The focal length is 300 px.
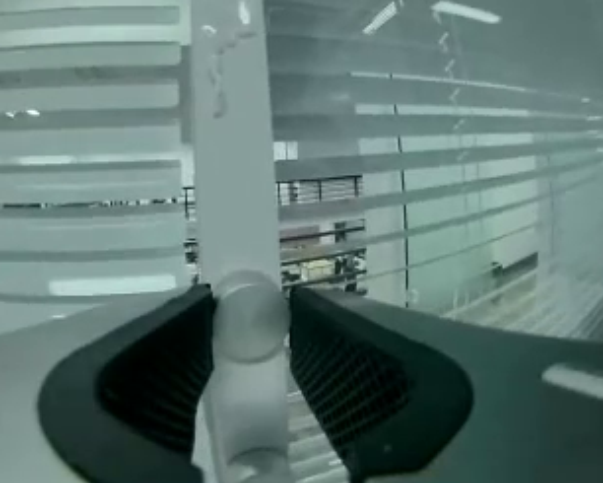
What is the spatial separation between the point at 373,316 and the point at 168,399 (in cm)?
6.2

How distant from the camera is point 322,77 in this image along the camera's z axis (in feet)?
0.491

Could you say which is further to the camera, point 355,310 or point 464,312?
point 464,312

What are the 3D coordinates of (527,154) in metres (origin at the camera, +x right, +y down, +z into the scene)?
(0.204, -0.063, 0.235)

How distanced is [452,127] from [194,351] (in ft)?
0.685

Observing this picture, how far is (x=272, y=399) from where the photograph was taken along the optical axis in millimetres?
136

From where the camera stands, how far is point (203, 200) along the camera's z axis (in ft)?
0.383

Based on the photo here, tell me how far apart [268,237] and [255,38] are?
0.088m

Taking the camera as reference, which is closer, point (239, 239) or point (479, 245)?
point (239, 239)

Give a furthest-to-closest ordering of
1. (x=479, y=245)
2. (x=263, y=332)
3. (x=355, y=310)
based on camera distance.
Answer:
1. (x=479, y=245)
2. (x=263, y=332)
3. (x=355, y=310)

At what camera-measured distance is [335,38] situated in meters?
0.147

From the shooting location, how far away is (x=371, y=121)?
0.167m

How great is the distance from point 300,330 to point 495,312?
8.04 inches

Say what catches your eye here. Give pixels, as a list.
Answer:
- clear wand [257,462]

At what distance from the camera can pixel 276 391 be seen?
0.445 ft

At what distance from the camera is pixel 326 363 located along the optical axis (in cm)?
9.6

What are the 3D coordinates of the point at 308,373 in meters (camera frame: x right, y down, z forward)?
(0.003, 0.047, 0.109)

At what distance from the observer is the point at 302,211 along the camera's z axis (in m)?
0.160
